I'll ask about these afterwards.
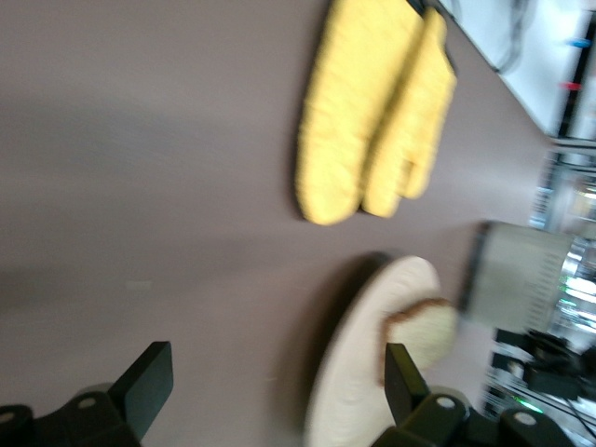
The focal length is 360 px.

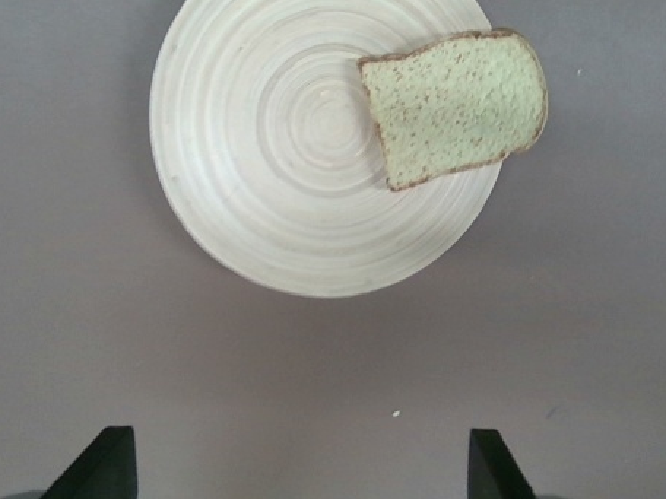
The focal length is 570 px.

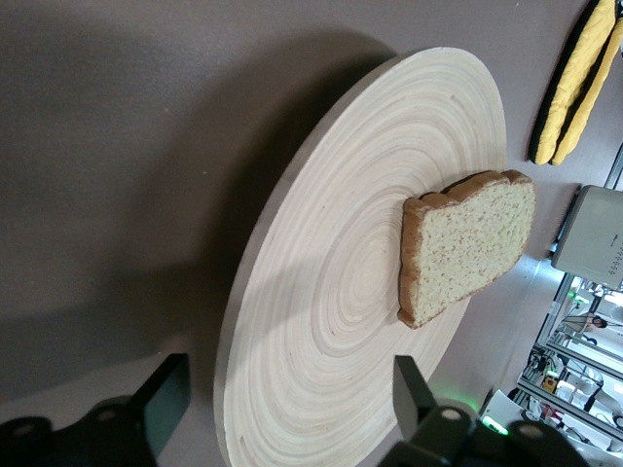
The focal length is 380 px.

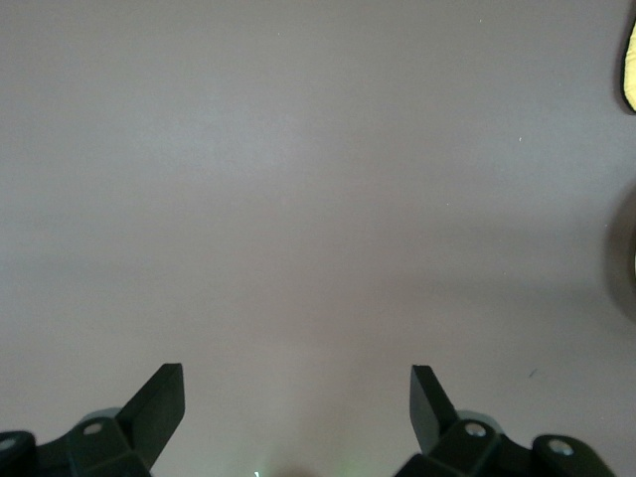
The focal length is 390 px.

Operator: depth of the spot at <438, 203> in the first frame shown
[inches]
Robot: Somewhere near 22.8 inches.
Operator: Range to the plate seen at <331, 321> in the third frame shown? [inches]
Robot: Close to 10.2 inches.
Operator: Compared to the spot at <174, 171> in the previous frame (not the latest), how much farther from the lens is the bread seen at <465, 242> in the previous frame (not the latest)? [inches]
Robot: Approximately 6.2 inches.
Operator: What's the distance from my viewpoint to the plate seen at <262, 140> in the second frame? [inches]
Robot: I'd estimate 19.5 inches.
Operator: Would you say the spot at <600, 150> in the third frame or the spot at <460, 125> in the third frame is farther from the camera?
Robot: The spot at <600, 150> in the third frame is more distant.
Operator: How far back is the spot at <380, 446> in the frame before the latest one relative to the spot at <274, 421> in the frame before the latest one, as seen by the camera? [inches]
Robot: I'd say 10.8 inches.
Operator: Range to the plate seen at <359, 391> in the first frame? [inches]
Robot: 19.5 inches.
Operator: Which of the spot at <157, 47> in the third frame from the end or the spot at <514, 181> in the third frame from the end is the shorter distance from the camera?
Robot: The spot at <157, 47> in the third frame from the end is the nearer one.
